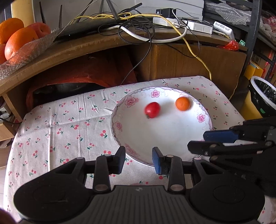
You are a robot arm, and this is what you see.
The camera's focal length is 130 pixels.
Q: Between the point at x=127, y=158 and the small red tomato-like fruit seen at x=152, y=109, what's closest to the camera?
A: The point at x=127, y=158 is closest.
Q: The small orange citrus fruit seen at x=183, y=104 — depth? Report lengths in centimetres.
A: Close to 24.9 cm.
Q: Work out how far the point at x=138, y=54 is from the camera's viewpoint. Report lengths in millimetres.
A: The point at x=138, y=54 sits about 410 mm away.
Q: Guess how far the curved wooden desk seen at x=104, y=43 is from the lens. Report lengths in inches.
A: The depth is 8.5 in.
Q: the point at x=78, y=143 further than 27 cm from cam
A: No
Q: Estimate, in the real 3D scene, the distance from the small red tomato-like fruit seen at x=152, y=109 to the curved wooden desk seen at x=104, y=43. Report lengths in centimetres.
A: I'd say 16.7 cm.
